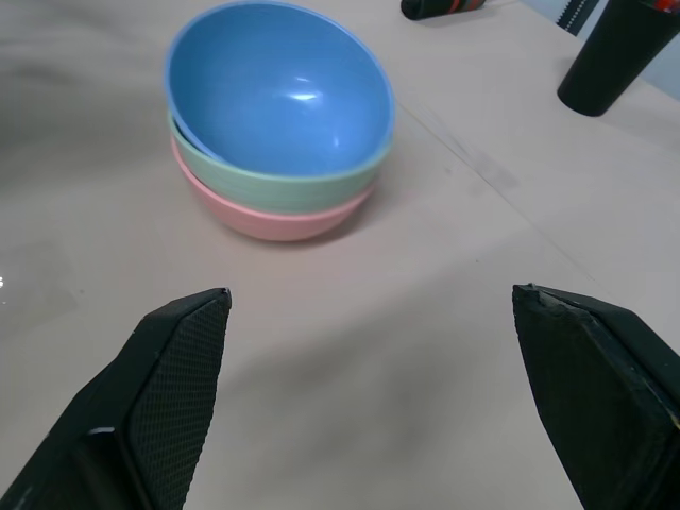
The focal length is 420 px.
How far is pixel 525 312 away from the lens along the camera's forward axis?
0.093m

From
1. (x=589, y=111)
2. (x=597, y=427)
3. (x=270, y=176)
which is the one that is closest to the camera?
(x=597, y=427)

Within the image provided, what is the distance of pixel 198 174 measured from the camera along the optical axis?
0.790 feet

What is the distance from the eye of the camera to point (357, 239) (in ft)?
1.024

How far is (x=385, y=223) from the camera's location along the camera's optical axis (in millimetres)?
327

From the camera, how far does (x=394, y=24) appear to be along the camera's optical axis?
0.508 metres

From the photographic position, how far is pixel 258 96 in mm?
301

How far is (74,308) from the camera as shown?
0.245 m

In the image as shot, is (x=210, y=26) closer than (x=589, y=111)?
Yes

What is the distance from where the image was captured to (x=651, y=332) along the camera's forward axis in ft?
0.225

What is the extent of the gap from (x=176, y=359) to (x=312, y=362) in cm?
18.3

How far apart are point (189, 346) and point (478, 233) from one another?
0.998 ft

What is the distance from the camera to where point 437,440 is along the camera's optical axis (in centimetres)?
23.3

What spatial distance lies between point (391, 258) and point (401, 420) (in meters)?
0.115

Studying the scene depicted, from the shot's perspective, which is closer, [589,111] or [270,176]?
[270,176]

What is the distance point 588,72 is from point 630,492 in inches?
19.81

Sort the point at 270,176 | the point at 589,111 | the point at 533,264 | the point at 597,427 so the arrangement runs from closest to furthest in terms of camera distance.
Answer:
the point at 597,427 < the point at 270,176 < the point at 533,264 < the point at 589,111

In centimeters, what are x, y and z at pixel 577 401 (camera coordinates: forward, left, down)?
(7.2, -4.2, 2.5)

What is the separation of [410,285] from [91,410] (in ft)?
0.831

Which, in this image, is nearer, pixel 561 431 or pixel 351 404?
pixel 561 431

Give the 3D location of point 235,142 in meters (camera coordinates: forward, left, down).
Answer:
(0.283, 0.067, -0.076)

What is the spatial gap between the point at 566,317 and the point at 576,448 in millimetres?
23

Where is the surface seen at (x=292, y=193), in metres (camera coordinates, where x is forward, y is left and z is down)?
(0.228, 0.022, -0.033)
